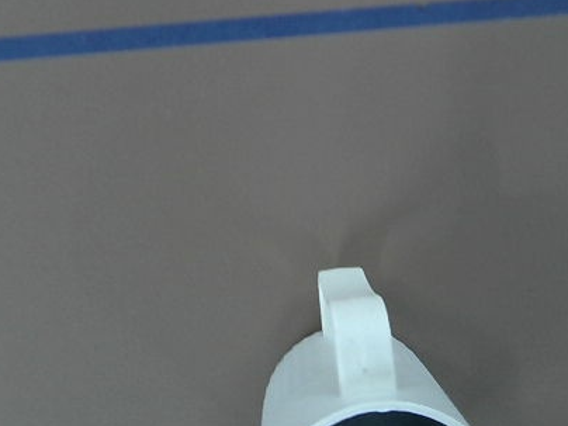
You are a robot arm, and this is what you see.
Query: What's the straight distance from the spot at <385, 0> over to the spot at <449, 54> (centimetres)?
Result: Around 3.6 centimeters, point to point.
Query: Quick check: how far is the spot at <355, 367> from the spot at <539, 179> (centimetres)?
Result: 13.6 centimeters
Query: How much more distant from the viewpoint is the spot at <385, 0> than the spot at <355, 367> (centimetres)?
Result: by 7.0 centimeters
Query: The spot at <539, 179>: less than 20 centimeters from camera? Reply YES or NO.
Result: NO
Query: i need the depth for the spot at <551, 104>
[centimetres]
Result: 28.4 centimeters or so.
